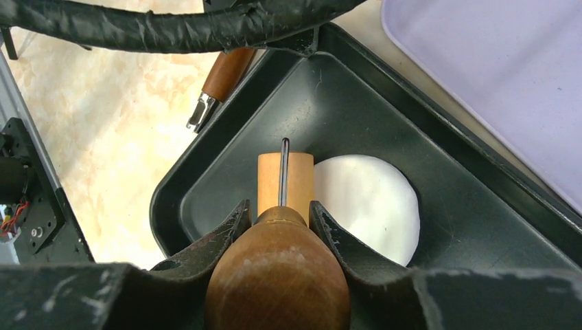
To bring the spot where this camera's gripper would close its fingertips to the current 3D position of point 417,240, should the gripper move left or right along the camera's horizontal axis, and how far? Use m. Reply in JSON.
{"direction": "right", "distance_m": 0.087}

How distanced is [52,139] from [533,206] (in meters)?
0.52

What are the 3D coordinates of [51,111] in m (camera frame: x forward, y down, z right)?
(0.406, -0.077, -0.332)

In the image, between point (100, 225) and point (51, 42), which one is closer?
point (100, 225)

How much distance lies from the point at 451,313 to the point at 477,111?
0.20m

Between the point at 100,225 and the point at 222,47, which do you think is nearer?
the point at 222,47

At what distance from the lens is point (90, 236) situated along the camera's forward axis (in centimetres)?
35.3

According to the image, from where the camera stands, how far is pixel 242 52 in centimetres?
26.2

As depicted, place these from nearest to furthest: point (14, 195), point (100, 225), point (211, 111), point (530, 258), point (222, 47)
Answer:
1. point (222, 47)
2. point (530, 258)
3. point (211, 111)
4. point (100, 225)
5. point (14, 195)

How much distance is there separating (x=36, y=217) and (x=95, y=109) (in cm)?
16.3

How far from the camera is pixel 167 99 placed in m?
0.32

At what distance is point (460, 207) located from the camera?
0.20 m

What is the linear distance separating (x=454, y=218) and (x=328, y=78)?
139mm

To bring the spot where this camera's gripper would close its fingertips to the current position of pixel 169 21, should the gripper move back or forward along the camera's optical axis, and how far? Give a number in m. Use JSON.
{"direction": "back", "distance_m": 0.083}

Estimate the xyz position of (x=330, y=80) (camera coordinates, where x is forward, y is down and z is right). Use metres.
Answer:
(0.241, -0.070, 0.032)

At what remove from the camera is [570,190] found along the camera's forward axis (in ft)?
0.56

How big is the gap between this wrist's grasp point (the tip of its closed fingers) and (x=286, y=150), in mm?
53

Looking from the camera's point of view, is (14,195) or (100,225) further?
(14,195)

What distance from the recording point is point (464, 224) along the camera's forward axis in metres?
0.19

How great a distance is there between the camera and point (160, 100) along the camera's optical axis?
1.050 ft

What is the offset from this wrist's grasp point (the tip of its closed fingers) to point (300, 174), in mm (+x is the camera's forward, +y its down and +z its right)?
(44, -15, 10)

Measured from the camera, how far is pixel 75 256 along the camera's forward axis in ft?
1.17

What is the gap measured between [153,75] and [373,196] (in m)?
0.27

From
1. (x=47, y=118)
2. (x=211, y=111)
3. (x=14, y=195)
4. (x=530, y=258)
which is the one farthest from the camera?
(x=47, y=118)

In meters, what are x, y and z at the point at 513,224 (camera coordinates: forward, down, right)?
(0.182, 0.036, 0.139)

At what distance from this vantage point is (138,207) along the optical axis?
1.054ft

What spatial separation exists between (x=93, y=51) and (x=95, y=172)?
0.512 ft
